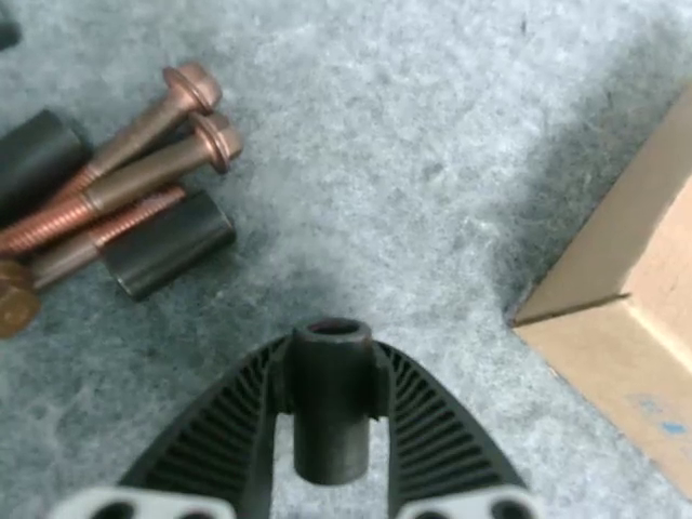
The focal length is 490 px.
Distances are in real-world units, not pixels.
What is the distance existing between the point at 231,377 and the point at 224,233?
50 millimetres

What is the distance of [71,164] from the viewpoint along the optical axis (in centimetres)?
13.8

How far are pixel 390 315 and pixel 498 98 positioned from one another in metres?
0.10

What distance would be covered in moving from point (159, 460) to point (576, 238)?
5.90 inches

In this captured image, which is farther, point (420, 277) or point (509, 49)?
point (509, 49)

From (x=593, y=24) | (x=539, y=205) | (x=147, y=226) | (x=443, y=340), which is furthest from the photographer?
(x=593, y=24)

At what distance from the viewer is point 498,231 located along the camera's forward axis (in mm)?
170

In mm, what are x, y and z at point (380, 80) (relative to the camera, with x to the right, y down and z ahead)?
(8, -65, 176)

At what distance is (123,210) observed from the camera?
139mm

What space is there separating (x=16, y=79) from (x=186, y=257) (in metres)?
0.08

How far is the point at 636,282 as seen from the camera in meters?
0.12

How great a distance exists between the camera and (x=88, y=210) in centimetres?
13.2

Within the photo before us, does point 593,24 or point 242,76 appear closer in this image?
point 242,76

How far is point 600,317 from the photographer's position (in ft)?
0.41

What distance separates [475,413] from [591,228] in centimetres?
7.4

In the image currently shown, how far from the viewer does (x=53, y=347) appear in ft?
0.43

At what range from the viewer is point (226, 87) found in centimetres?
16.2

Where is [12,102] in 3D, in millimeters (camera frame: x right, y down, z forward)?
(-104, -48, 146)

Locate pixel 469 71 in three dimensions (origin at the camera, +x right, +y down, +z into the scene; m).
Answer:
(0.042, -0.072, 0.187)

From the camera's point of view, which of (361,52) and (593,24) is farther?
(593,24)

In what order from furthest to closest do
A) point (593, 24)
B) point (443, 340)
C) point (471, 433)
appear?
point (593, 24)
point (443, 340)
point (471, 433)

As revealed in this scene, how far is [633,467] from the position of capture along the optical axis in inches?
6.17

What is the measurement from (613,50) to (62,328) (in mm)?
230
